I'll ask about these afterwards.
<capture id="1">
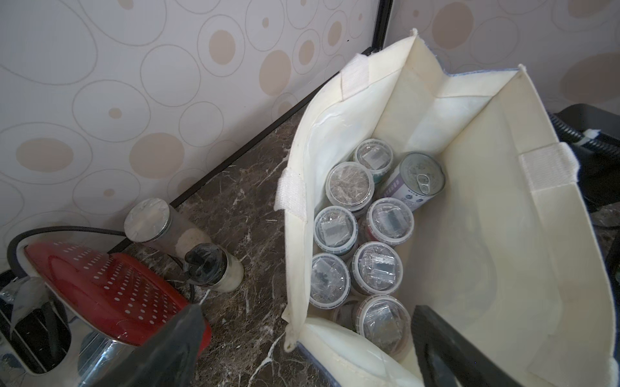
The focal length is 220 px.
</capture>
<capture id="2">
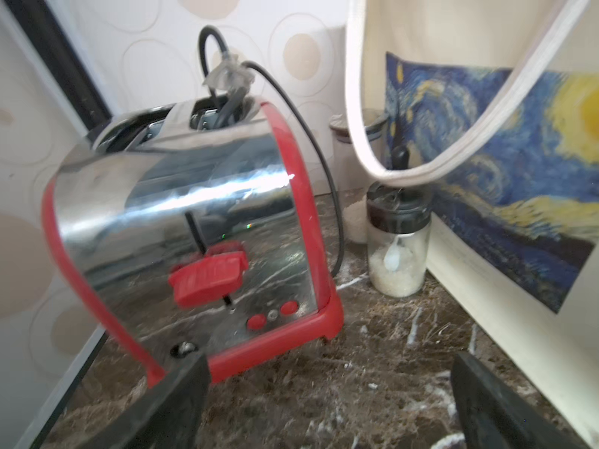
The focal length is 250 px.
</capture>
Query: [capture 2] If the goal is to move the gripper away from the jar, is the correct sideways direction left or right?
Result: left
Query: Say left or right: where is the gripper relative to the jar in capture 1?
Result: right
